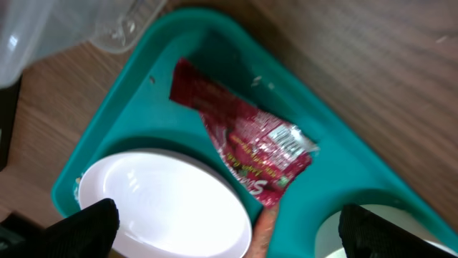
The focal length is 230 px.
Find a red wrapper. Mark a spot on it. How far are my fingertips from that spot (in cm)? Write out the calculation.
Where the fingertips would meet: pixel (227, 211), depth ≈ 9.5 cm
Red wrapper: pixel (262, 146), depth ≈ 19.1 cm
Ahead = object depth - fingertip depth = 19.1 - 9.5 = 9.6 cm
Right of the fingertips ≈ 2.8 cm
Down from the fingertips ≈ -2.0 cm
Distance = √(ahead² + right² + down²) = √(9.6² + 2.8² + (-2.0)²) = 10.2 cm
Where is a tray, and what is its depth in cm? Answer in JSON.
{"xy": [139, 121], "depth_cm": 21.1}
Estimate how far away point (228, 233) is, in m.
0.257
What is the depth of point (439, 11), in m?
0.143
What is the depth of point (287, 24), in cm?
15.8
